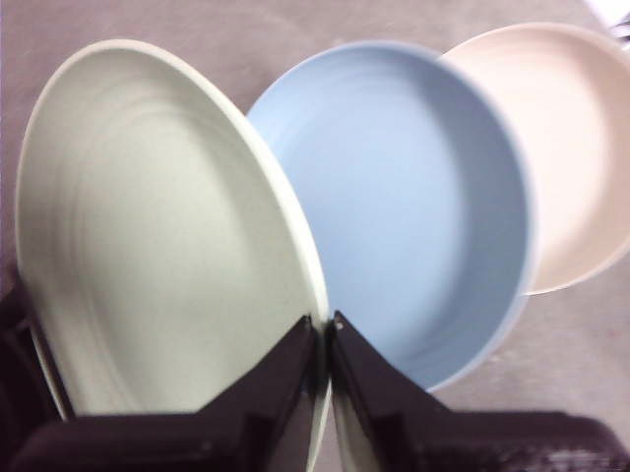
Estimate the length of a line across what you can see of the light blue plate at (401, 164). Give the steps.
Physical size ≈ 17.7 cm
Opposite edges: (344, 46), (480, 359)
Size in pixels = sqrt((480 - 344)^2 + (359 - 46)^2) = 341 px
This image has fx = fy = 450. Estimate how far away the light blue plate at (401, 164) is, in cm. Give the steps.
Depth = focal length * physical size / size in pixels = 450 * 17.7 / 341 = 23.4 cm
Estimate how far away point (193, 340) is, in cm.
18.0
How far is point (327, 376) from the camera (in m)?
0.12
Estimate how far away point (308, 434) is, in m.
0.11
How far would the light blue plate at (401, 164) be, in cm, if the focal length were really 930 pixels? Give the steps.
Depth = focal length * physical size / size in pixels = 930 * 17.7 / 341 = 48.3 cm
